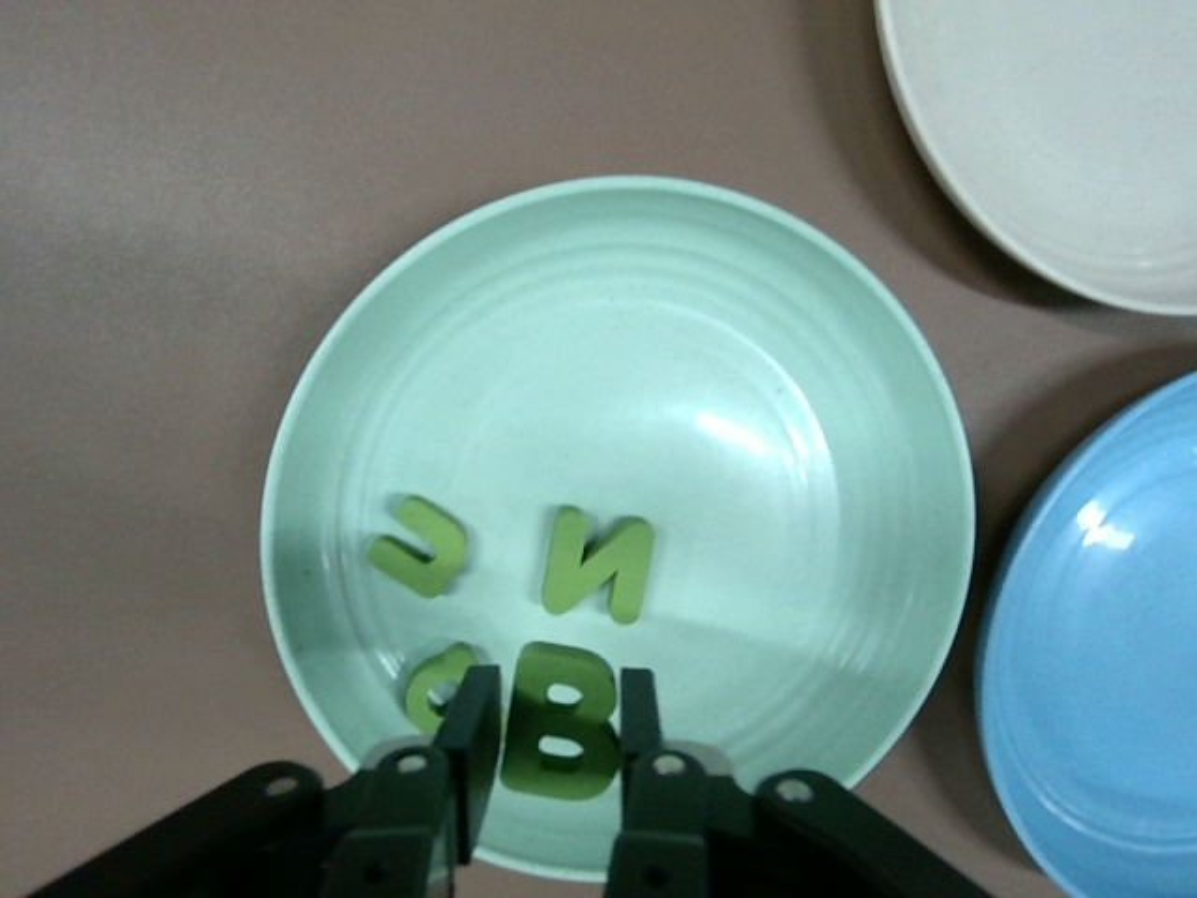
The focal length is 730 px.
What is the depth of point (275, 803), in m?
0.105
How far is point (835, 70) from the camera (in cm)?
21.5
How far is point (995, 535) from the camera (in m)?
0.240
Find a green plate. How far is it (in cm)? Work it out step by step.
Pixel: (616, 246)
Edge pixels: (269, 460), (973, 496)
Span in pixels = sqrt((973 - 269)^2 + (496 - 460)^2) = 705 px
Real span ≈ 19.4 cm
Depth = focal length * real span / span in pixels = 730 * 19.4 / 705 = 20.1 cm
